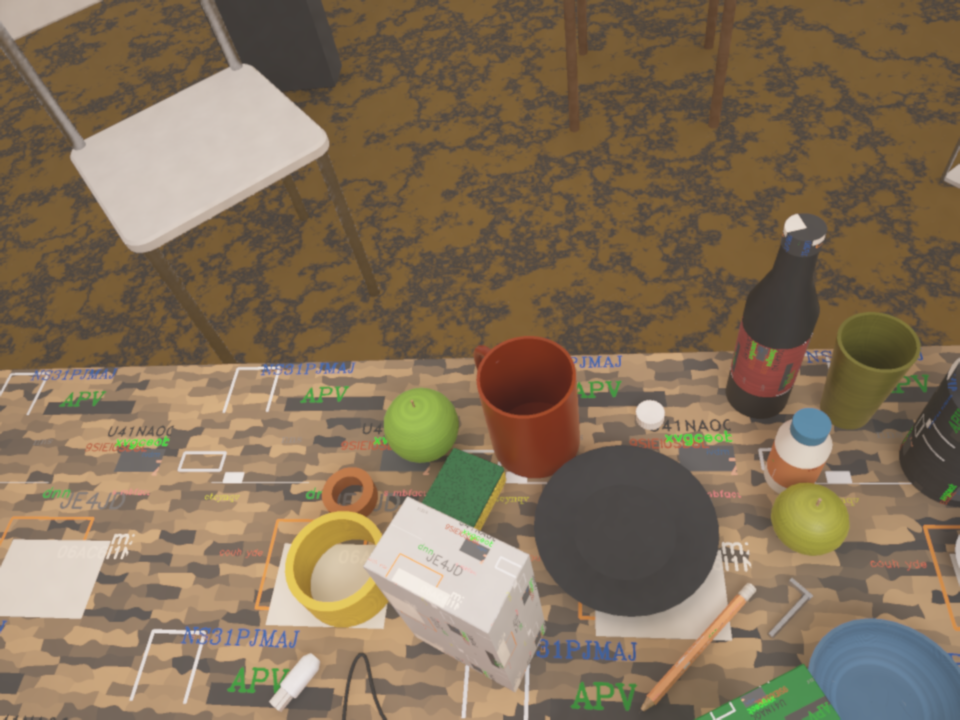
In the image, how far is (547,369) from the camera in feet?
2.326

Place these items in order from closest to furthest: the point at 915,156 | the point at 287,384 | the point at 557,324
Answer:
the point at 287,384, the point at 557,324, the point at 915,156

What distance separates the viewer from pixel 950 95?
1.941 meters

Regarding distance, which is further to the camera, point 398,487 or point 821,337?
point 821,337

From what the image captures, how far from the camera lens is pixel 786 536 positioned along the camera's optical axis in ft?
2.015

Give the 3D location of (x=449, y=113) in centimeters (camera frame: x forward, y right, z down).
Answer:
(220.9, -9.2, -74.7)

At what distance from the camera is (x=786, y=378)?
66.6cm

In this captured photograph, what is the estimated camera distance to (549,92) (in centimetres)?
220.0

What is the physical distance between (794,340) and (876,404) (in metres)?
0.115

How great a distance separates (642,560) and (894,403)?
0.299 metres

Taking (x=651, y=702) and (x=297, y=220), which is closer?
(x=651, y=702)

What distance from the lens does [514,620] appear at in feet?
1.699

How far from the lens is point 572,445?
70.1 cm

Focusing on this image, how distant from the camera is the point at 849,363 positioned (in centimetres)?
62.3

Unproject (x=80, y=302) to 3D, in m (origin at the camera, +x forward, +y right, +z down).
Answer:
(1.946, -1.067, -0.154)

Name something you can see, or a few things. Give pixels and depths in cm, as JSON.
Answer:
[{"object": "bottle", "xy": [799, 450], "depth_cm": 61.4}]

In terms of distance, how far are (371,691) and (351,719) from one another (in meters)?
0.026

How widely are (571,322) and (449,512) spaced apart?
1.047m
